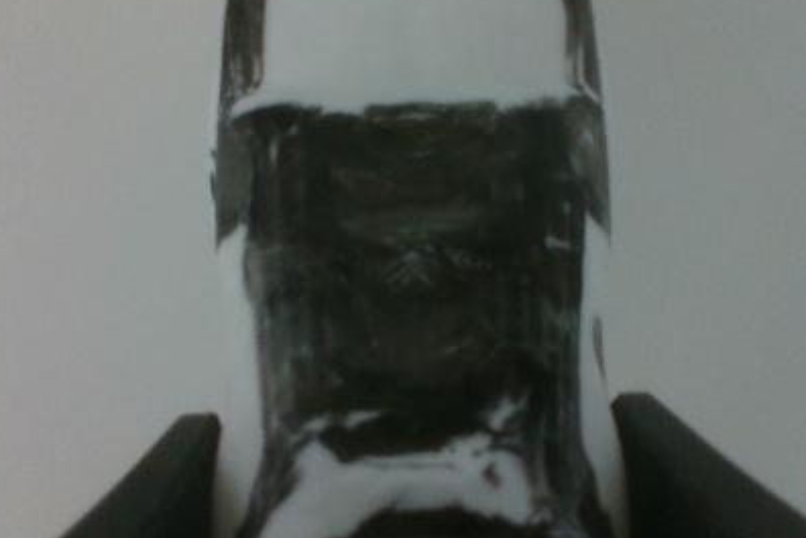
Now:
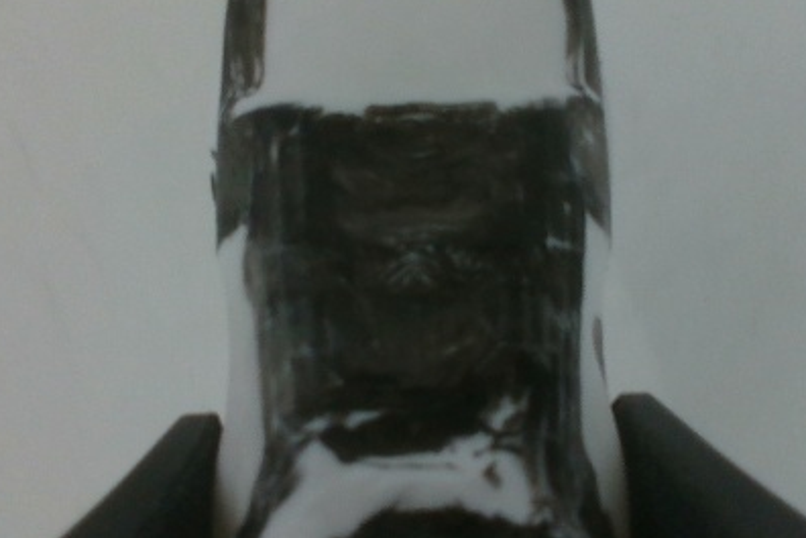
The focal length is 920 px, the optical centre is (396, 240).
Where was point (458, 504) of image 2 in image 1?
moved
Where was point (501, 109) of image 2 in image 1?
moved
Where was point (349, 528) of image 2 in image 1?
moved
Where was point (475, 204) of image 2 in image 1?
moved
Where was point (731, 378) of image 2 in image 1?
out of view
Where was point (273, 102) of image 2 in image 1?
moved
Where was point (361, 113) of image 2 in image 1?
moved
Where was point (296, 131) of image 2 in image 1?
moved
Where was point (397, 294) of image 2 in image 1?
moved
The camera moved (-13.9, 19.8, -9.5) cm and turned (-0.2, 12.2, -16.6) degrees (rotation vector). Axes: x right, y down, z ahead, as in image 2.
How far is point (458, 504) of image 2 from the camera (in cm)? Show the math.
Same point in image 1: it moved, so can't triangulate
Estimated depth ≈ 8.3 cm
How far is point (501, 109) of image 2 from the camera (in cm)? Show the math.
Same point in image 1: it moved, so can't triangulate
Estimated depth ≈ 9.5 cm
